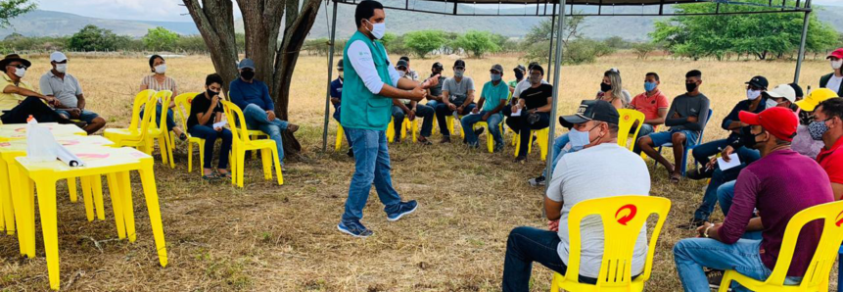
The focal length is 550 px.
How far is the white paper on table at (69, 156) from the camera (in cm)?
317.9
